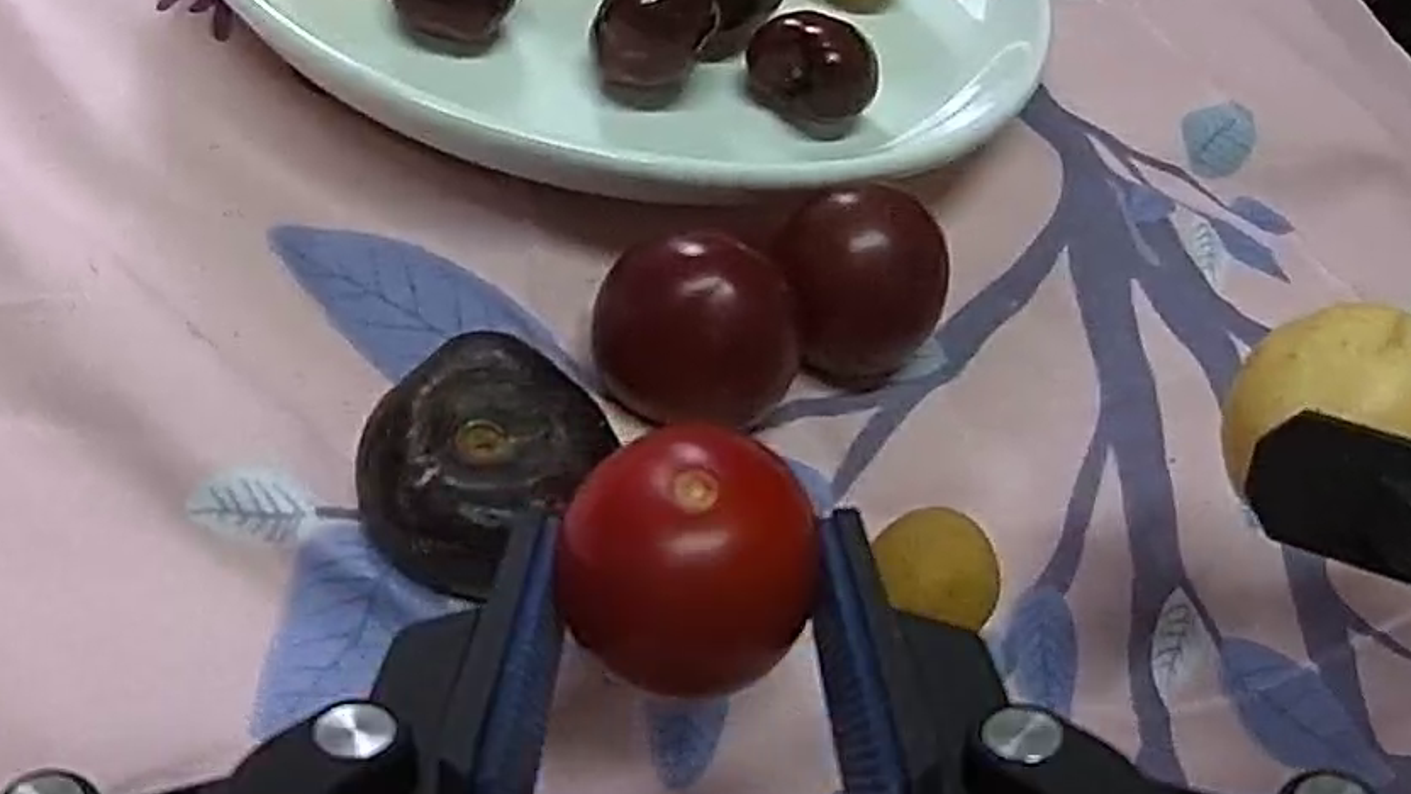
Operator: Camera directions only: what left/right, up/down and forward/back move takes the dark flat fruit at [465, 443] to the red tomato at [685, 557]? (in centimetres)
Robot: 3.6 centimeters right; 0.3 centimeters down; 5.8 centimeters back
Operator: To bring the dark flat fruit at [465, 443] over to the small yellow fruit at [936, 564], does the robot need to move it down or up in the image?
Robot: down
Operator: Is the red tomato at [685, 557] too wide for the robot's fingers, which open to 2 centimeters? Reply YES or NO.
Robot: YES
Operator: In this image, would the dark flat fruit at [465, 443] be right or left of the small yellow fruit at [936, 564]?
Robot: left
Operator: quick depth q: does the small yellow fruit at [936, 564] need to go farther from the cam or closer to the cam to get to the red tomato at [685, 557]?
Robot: closer
